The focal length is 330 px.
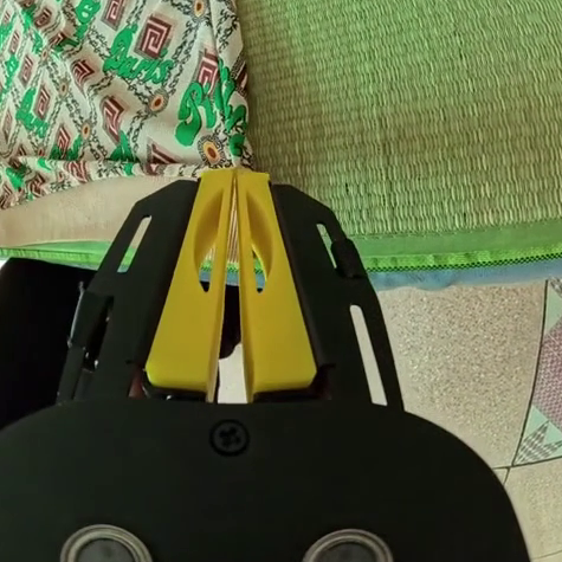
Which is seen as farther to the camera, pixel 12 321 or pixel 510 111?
pixel 12 321

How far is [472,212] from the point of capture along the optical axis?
173 millimetres

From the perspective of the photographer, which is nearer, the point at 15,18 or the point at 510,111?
the point at 510,111

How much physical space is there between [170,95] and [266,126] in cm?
9.5

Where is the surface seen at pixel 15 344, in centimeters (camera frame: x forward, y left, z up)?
(37.5, 35.3, -11.3)

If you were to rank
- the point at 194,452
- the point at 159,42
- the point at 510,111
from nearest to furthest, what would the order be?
the point at 194,452, the point at 510,111, the point at 159,42

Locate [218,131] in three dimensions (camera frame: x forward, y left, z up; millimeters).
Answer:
(217, 43, 104)

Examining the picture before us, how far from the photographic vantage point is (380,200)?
0.191 meters

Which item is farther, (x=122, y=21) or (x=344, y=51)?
(x=122, y=21)

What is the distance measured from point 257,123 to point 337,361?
18.5cm

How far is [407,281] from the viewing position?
218 mm

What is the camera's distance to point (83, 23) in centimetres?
25.5

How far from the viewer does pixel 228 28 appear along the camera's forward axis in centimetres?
18.8

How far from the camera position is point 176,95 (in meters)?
0.229

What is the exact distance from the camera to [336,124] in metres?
0.190

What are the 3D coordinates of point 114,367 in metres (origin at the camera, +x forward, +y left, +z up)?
(0.064, 0.033, -0.019)

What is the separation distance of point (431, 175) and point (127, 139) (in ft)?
0.800

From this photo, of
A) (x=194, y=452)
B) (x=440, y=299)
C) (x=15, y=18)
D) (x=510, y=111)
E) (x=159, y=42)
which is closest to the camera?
(x=194, y=452)

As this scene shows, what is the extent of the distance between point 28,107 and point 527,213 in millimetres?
526

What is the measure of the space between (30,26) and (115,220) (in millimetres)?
356

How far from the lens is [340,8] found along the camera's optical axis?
16.8cm

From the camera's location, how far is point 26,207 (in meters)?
0.345

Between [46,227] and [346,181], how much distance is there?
34.5 centimetres
